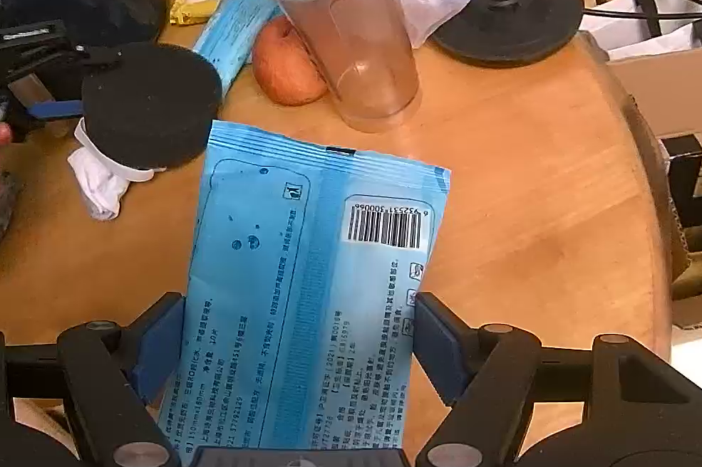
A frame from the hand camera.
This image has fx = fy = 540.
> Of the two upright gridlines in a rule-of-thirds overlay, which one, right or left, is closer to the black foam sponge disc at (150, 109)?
left
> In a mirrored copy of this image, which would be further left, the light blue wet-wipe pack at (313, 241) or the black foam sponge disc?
the light blue wet-wipe pack
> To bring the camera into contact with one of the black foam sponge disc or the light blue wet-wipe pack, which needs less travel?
the light blue wet-wipe pack
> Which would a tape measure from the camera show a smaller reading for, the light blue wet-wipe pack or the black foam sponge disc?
the light blue wet-wipe pack
